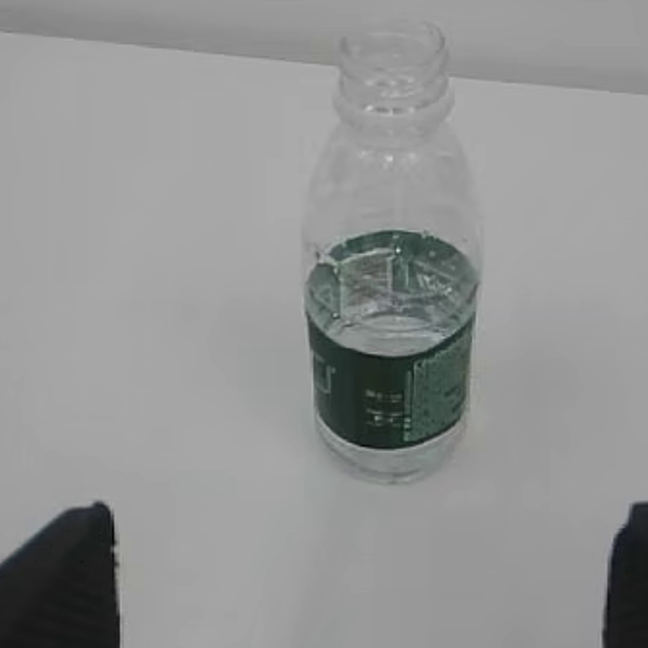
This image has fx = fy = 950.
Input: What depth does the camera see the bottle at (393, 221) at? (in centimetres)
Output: 28.9 cm
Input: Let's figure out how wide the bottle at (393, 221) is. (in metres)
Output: 0.058 m
